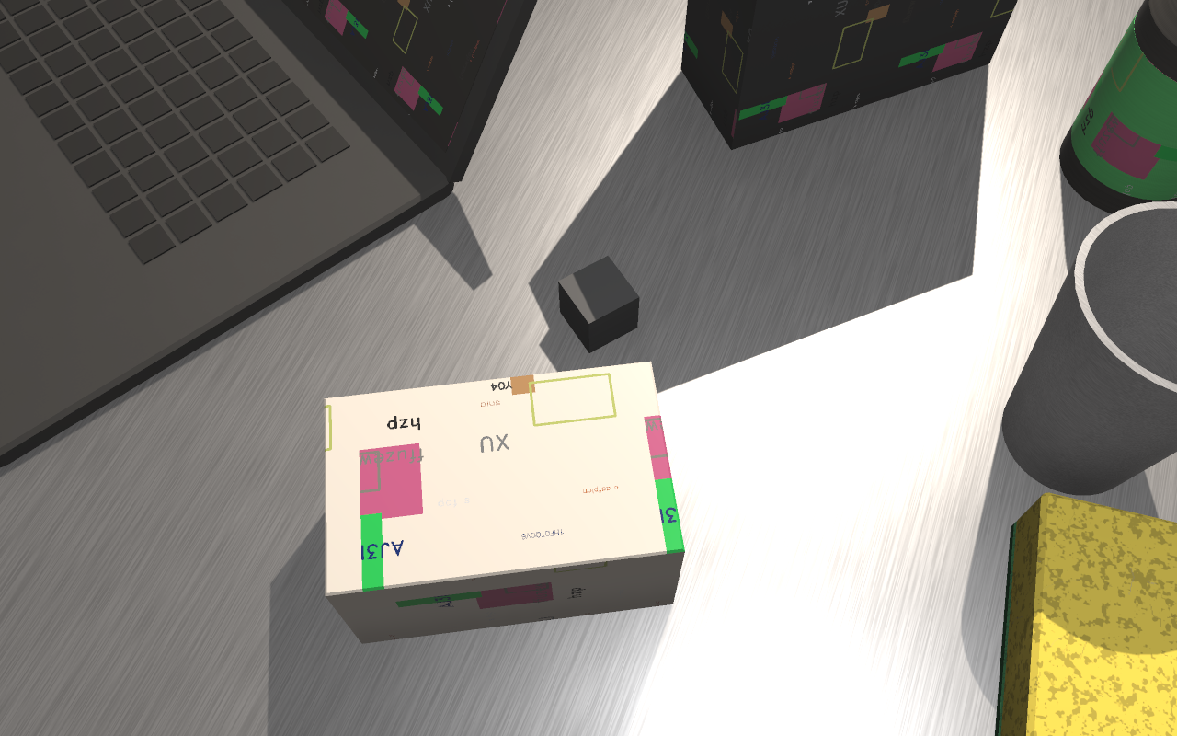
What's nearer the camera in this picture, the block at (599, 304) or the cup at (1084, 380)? The cup
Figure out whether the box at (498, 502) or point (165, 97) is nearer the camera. The box at (498, 502)
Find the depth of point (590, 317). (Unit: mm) 447 mm
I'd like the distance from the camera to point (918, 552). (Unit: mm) 423 mm
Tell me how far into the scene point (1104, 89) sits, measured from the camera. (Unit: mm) 473 mm
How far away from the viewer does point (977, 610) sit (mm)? 411 mm
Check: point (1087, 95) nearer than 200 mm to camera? Nope
